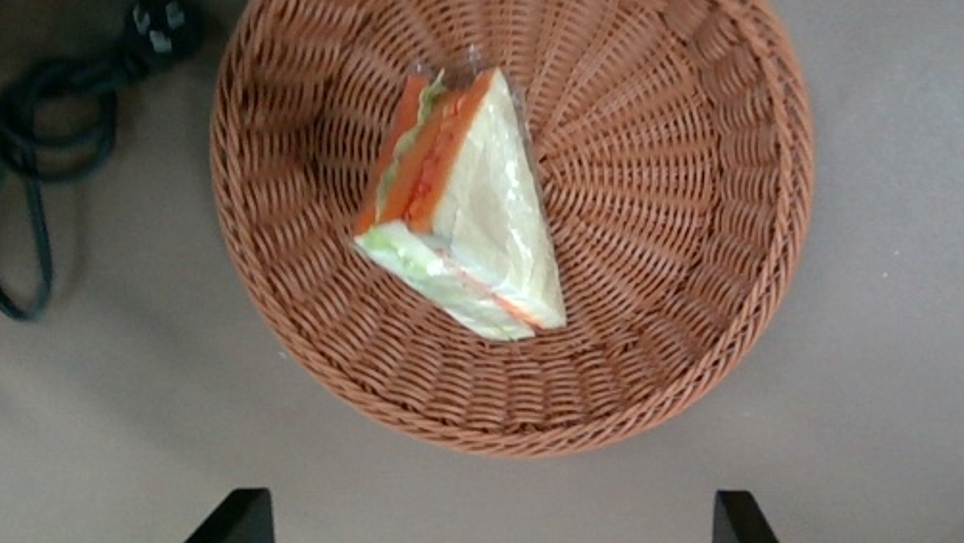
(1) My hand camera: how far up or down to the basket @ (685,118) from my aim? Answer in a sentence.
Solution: Go 8.8 cm up.
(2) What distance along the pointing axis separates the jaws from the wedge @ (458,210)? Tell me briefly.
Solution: The wedge @ (458,210): 14.8 cm.
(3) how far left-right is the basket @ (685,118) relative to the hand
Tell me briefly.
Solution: Should be 8.0 cm right.
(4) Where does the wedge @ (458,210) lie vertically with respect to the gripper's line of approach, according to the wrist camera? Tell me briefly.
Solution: Target offset 4.9 cm up.
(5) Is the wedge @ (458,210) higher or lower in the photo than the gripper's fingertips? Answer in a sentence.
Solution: The wedge @ (458,210) is higher in the photo.
